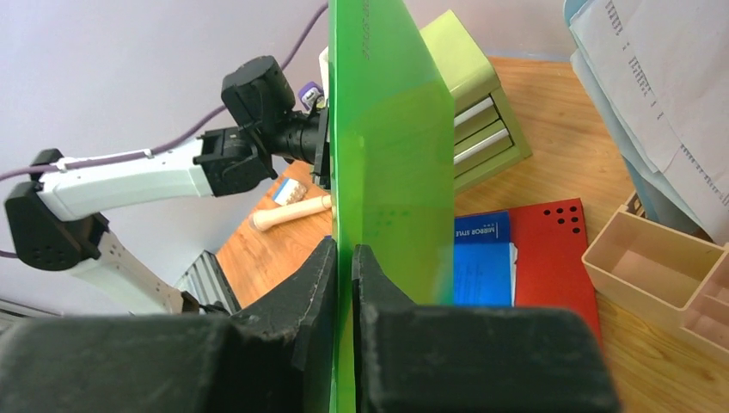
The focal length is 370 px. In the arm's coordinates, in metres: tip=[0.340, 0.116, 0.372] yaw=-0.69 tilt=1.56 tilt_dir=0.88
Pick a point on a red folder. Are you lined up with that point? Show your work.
Red folder: pixel (548, 224)
Spot straight below the gripper: (540, 403)
Offset right in the image ≈ 0.069 m
Offset up in the image ≈ 0.191 m
Image right, in the arm's axes = (cos(yaw), sin(yaw)) = (cos(-0.69), sin(-0.69)) = (0.771, -0.637)
Image up, in the arm's axes = (-sin(yaw), cos(yaw)) = (0.637, 0.771)
Move = offset right × image right + offset up × image up = 0.069 × (0.771, -0.637) + 0.191 × (0.637, 0.771) = (0.175, 0.103) m
Target = tip + move = (0.340, 0.116) + (0.175, 0.103) = (0.515, 0.219) m
Length of the move = √(0.175² + 0.103²) = 0.203 m
Lined up (within 0.02 m)? 0.203 ≥ 0.02, so no
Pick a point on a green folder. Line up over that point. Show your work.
Green folder: pixel (390, 101)
Spot straight below the gripper: (540, 403)
Offset right in the image ≈ 0.029 m (as if seen from straight overhead; perspective puts the point's pixel left of the landing spot)
Offset up in the image ≈ 0.068 m
Image right, in the arm's axes = (cos(yaw), sin(yaw)) = (cos(-0.69), sin(-0.69)) = (0.771, -0.637)
Image up, in the arm's axes = (-sin(yaw), cos(yaw)) = (0.637, 0.771)
Move = offset right × image right + offset up × image up = 0.029 × (0.771, -0.637) + 0.068 × (0.637, 0.771) = (0.066, 0.034) m
Target = tip + move = (0.340, 0.116) + (0.066, 0.034) = (0.406, 0.150) m
Length of the move = √(0.066² + 0.034²) = 0.074 m
Lined up before moving (within 0.02 m)? 0.074 ≥ 0.02, so no
